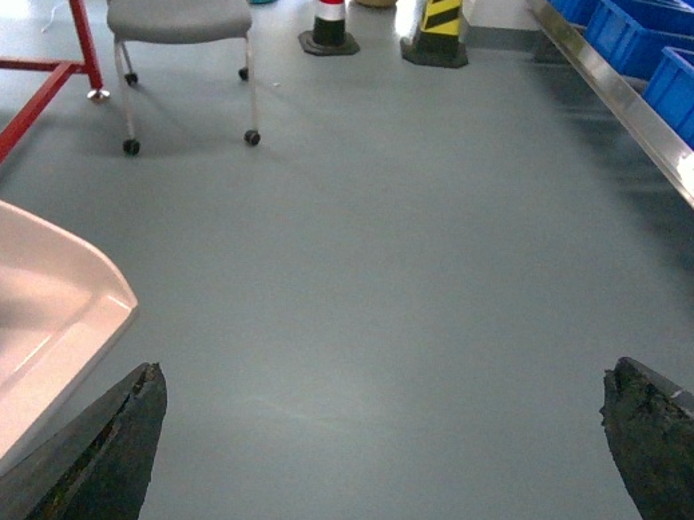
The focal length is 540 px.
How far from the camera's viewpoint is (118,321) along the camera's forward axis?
253mm

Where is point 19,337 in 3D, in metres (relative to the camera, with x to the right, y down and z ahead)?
(-0.154, 0.037, 0.244)

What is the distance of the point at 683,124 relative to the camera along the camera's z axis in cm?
150.7

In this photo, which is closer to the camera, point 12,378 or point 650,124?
point 12,378

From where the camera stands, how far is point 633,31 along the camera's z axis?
1721 mm

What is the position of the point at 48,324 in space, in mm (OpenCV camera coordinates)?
(-143, 31, 250)

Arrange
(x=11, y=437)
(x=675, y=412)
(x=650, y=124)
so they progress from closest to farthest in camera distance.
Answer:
(x=675, y=412)
(x=11, y=437)
(x=650, y=124)

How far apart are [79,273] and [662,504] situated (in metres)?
0.261

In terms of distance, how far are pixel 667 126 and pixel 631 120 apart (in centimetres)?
15.2

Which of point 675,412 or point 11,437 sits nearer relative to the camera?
point 675,412

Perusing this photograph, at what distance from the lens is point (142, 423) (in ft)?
0.285

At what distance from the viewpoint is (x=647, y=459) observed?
0.086m

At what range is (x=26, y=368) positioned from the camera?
23.2cm

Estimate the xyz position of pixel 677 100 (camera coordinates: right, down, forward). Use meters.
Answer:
(0.939, -0.454, 1.537)

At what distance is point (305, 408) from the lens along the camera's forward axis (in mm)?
1173

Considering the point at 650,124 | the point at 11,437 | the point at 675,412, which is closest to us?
the point at 675,412

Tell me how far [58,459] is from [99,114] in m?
2.108

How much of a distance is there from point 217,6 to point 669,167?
1432mm

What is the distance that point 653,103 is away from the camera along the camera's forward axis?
64.10 inches

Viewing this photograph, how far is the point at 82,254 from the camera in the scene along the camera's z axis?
0.263 m

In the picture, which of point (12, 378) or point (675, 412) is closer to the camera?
point (675, 412)

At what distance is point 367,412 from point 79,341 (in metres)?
1.003

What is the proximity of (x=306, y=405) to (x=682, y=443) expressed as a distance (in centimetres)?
114.7
